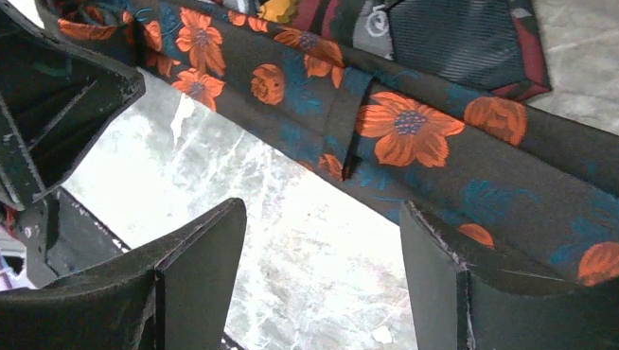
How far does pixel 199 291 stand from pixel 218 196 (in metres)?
0.156

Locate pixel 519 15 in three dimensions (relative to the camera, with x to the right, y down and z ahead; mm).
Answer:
(75, -57, 138)

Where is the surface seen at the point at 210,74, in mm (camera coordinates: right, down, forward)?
(-55, -56, 230)

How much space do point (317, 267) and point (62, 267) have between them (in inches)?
11.51

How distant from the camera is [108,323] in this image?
2.58 inches

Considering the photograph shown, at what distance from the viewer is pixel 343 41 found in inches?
7.14

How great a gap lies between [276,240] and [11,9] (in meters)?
0.155

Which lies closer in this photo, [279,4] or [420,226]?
[420,226]

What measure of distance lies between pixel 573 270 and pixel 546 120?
54mm

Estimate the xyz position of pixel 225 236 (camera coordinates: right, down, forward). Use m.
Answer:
(-0.025, 0.018, 0.128)

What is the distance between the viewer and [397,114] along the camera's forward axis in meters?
0.165

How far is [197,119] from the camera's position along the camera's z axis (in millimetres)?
258

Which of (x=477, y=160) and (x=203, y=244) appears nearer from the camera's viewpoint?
(x=203, y=244)

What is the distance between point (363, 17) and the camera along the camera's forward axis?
0.564 feet

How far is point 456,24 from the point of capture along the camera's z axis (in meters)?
0.155

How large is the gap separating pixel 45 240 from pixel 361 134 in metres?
0.353

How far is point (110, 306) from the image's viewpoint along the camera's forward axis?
6.6 cm

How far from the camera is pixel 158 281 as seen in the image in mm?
83

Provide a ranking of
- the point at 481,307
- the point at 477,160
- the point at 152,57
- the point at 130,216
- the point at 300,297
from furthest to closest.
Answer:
1. the point at 130,216
2. the point at 152,57
3. the point at 300,297
4. the point at 477,160
5. the point at 481,307

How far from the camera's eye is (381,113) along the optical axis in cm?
16.8

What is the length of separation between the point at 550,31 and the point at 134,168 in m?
0.276

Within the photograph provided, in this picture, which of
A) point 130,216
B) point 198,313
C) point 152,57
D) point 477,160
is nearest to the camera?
point 198,313

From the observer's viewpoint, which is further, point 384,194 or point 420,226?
point 384,194
